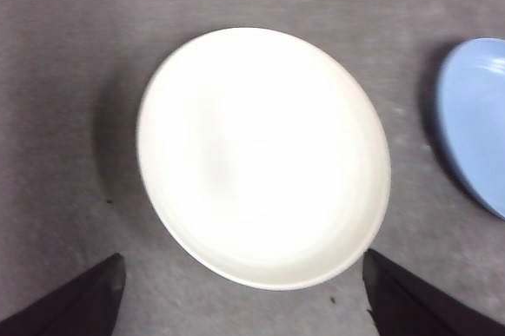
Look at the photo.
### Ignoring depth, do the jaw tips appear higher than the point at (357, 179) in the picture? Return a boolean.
False.

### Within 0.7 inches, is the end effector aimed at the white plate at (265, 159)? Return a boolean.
False

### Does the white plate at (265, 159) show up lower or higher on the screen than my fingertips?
The white plate at (265, 159) is higher in the picture.

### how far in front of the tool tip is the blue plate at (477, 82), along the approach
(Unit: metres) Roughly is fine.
It's 0.32 metres.

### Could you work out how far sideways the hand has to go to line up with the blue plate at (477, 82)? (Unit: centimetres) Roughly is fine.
Just about 24 centimetres right.

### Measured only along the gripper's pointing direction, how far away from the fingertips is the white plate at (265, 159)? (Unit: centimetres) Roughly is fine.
20 centimetres ahead.

